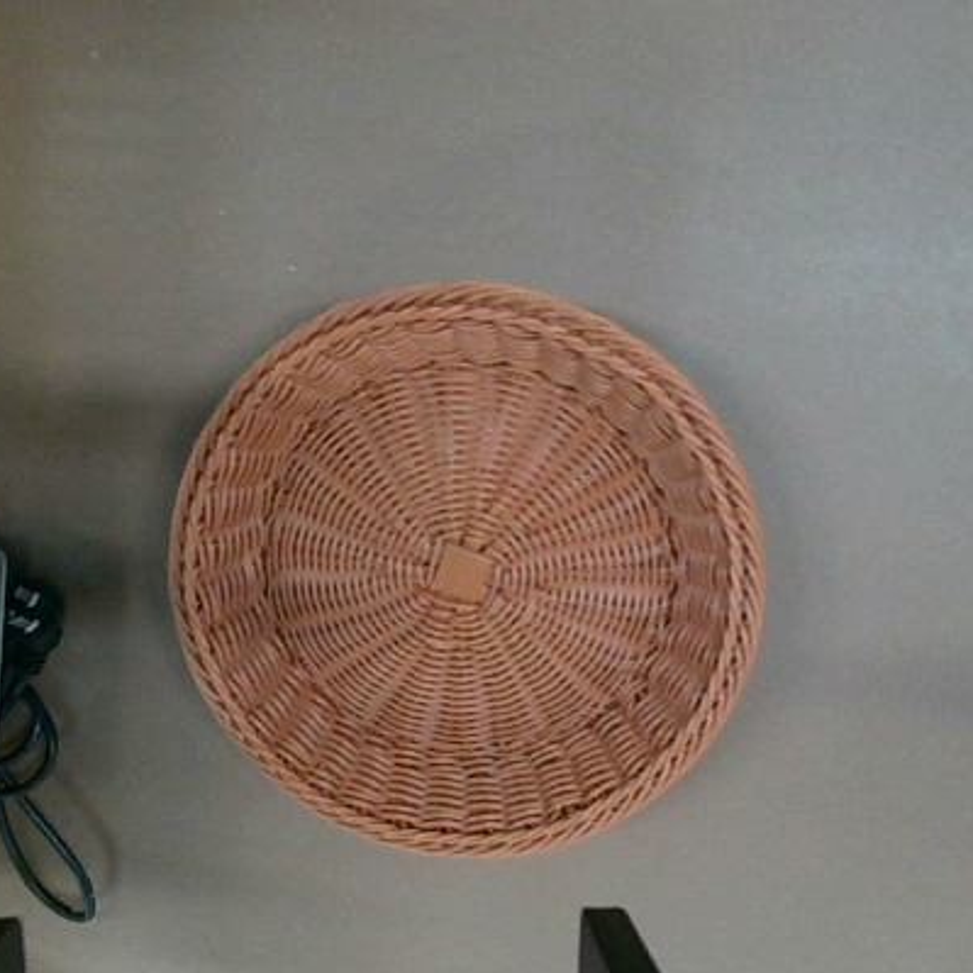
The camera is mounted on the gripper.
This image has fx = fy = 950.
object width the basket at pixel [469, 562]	28.6 cm
